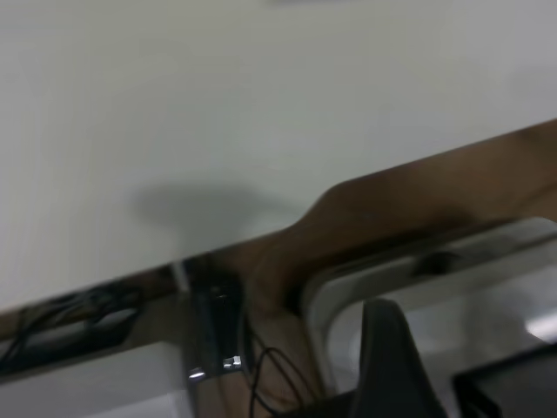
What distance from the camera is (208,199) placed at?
1.395 feet

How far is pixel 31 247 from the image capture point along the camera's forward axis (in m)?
0.410

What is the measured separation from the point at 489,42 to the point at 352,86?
0.120 m

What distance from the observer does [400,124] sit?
1.442ft

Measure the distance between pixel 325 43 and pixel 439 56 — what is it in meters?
0.095

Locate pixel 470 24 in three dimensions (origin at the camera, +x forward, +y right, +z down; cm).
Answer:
(43.8, 15.1, -15.5)

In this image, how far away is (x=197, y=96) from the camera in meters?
0.415

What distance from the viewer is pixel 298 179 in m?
0.434

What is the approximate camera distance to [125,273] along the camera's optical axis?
424 mm

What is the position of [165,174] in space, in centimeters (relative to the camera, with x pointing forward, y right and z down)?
(41.8, -9.3, -3.2)

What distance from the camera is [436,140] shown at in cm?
44.5

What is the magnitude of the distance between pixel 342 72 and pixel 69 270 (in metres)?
0.265

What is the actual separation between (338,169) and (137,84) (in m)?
0.170

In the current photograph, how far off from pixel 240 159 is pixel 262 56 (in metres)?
0.082

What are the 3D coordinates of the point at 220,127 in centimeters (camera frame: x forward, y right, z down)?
(42.0, -5.0, -6.9)

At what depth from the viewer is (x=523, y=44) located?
0.445m

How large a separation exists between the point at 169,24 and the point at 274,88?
9.2 cm

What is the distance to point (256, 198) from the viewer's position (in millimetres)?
431
